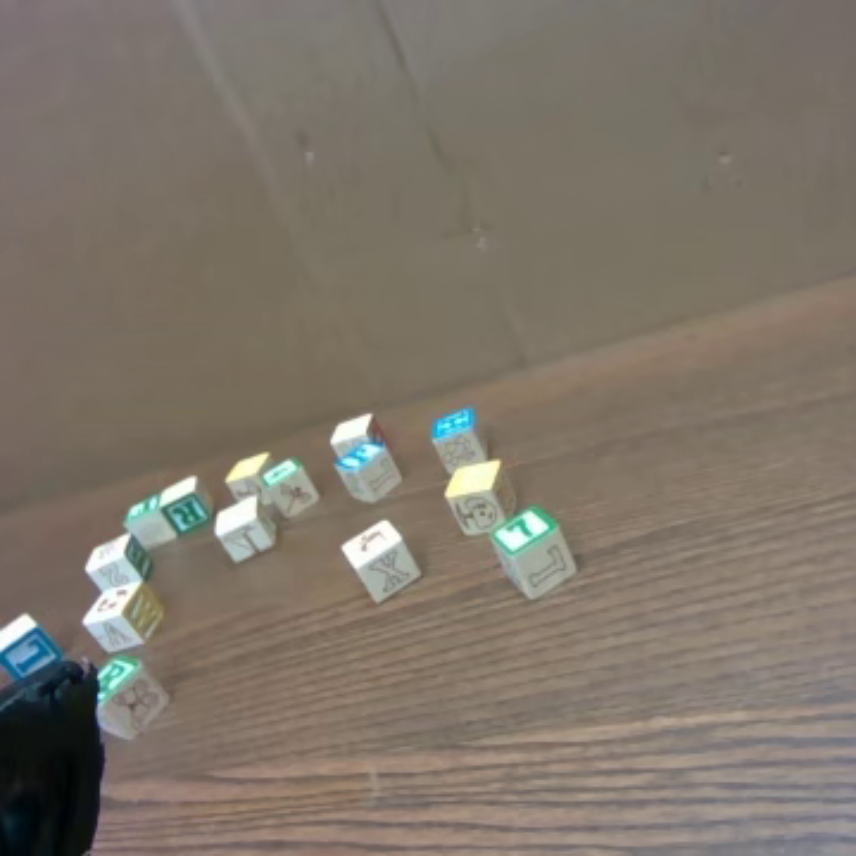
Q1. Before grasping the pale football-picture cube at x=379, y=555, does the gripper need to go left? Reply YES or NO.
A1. YES

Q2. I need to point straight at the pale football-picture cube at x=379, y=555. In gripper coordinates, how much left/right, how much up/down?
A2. left 7.6 centimetres, down 17.4 centimetres

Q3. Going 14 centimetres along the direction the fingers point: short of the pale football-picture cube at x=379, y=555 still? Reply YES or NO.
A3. YES

